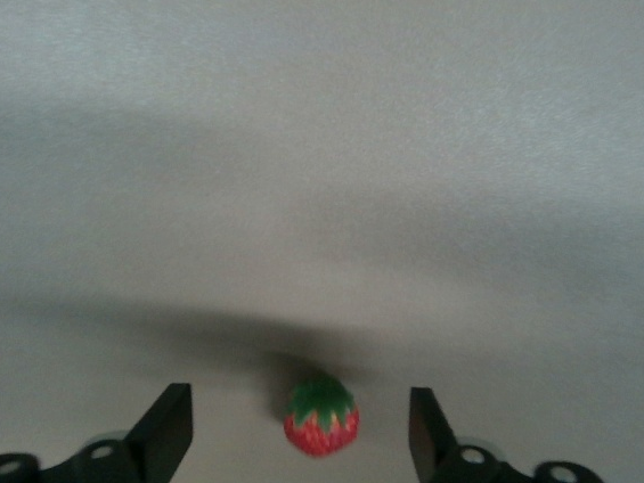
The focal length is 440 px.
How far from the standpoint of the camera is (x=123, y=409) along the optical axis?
0.19 m

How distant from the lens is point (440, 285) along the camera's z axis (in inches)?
7.15

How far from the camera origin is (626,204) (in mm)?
175

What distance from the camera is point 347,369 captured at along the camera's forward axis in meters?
0.19

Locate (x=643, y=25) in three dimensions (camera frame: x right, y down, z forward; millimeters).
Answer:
(118, -79, 161)

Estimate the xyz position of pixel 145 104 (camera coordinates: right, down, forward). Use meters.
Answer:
(-0.066, -0.052, 0.167)

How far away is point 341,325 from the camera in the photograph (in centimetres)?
18.6

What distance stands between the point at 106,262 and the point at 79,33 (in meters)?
0.09

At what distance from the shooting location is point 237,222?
0.18 metres

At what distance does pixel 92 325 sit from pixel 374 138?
0.14 m

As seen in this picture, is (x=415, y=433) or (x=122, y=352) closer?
(x=415, y=433)

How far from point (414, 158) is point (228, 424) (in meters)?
0.14

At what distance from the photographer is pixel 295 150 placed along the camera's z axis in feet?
0.56

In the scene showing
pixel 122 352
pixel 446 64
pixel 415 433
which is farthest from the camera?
pixel 122 352

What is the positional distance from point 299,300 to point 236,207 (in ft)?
0.15

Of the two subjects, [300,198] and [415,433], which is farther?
[300,198]

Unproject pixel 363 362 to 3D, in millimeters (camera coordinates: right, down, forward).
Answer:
(18, 52, 189)

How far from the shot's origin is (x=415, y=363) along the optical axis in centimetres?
18.9

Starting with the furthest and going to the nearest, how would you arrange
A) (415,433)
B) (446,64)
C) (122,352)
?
(122,352)
(446,64)
(415,433)

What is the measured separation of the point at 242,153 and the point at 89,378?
4.68 inches

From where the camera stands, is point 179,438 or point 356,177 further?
point 356,177

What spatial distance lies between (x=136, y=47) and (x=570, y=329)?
0.21 m

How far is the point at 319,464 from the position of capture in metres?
0.20
